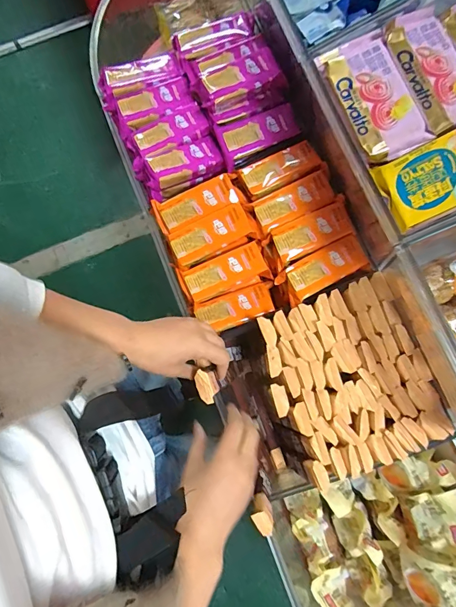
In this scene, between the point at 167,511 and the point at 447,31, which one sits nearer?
the point at 167,511

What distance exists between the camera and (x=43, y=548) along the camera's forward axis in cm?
25.4

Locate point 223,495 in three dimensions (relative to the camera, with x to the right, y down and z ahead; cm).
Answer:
(-0.4, 20.2, 40.0)

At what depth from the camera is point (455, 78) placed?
15.63 inches

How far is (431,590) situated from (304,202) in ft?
1.854

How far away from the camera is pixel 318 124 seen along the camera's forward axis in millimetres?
556

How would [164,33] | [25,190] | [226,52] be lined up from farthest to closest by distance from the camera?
1. [25,190]
2. [164,33]
3. [226,52]

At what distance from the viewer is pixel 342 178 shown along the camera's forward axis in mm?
538

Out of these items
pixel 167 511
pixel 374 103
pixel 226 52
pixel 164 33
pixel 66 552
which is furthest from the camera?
pixel 164 33

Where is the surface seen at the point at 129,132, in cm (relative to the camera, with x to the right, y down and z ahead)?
(-15.5, -26.7, 59.5)

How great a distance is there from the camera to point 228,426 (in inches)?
17.37

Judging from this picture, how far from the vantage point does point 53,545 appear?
0.856 ft

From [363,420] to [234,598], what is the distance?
981 millimetres

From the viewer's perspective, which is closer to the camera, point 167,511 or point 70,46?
point 167,511

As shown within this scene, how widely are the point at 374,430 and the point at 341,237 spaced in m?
0.263

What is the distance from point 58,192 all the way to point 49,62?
558 mm

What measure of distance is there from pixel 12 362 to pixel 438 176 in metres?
0.411

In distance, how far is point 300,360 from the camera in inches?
20.06

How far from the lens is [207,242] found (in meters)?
0.546

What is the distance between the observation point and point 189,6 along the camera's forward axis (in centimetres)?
78.2

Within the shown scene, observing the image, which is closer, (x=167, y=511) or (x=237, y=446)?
(x=167, y=511)

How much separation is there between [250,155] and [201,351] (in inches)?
11.99

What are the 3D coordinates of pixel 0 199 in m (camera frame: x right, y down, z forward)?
(-0.845, -0.387, 1.412)
